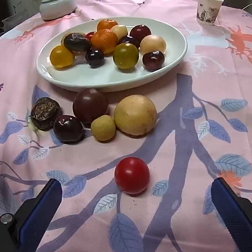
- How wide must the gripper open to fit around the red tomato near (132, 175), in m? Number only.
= 0.029
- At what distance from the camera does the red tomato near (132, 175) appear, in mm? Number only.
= 140
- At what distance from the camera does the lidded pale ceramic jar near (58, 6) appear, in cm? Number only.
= 46.1
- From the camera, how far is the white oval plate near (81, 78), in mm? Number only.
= 251
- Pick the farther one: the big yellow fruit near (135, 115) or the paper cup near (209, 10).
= paper cup
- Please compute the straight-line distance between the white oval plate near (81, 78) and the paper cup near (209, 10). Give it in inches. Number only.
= 14.6
